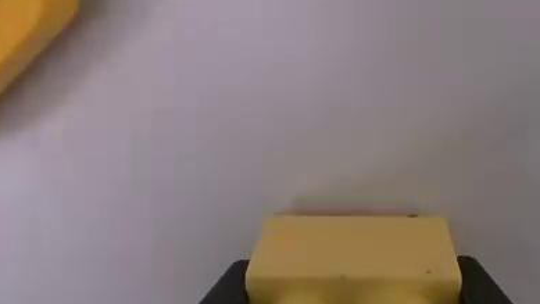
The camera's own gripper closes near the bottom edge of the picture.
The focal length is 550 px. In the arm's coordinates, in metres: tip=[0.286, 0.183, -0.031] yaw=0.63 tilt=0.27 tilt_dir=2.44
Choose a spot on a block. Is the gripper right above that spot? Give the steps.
Block: at (354, 243)
Spot straight below the gripper: (356, 290)
Gap right in the picture ≈ 0.000 m
Gap up in the picture ≈ 0.014 m
Picture right, in the arm's axes = (cos(yaw), sin(yaw)) = (cos(0.63), sin(0.63)) = (0.808, 0.589)
Picture up, in the arm's axes = (-sin(yaw), cos(yaw)) = (-0.589, 0.808)
Move = gap right × picture right + gap up × picture up = 0.000 × (0.808, 0.589) + 0.014 × (-0.589, 0.808) = (-0.008, 0.011) m
Target = tip + move = (0.286, 0.183) + (-0.008, 0.011) = (0.278, 0.194) m
Length of the move = √((-0.008)² + 0.011²) = 0.014 m
Lined up (within 0.02 m)? 0.014 < 0.02, so yes
